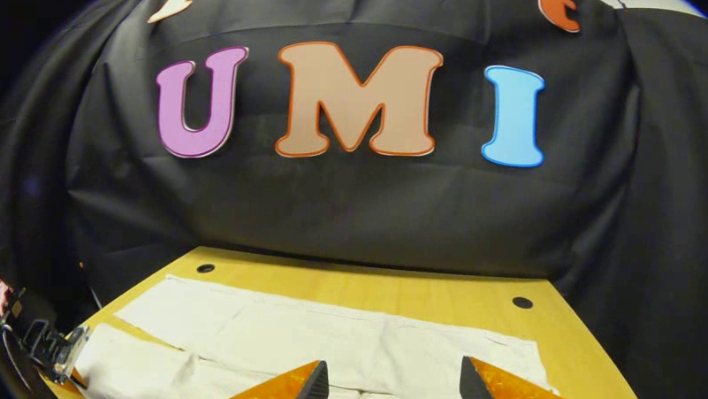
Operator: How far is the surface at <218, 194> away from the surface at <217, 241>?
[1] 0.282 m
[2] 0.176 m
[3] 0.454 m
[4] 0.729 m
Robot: [2] 0.176 m
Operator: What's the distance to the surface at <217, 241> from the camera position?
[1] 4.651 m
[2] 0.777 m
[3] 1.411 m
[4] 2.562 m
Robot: [2] 0.777 m
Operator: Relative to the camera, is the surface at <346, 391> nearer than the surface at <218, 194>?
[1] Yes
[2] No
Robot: [1] Yes
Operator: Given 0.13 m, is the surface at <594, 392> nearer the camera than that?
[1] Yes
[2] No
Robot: [2] No
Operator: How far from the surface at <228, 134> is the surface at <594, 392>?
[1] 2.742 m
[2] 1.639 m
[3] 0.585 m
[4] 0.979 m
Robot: [4] 0.979 m
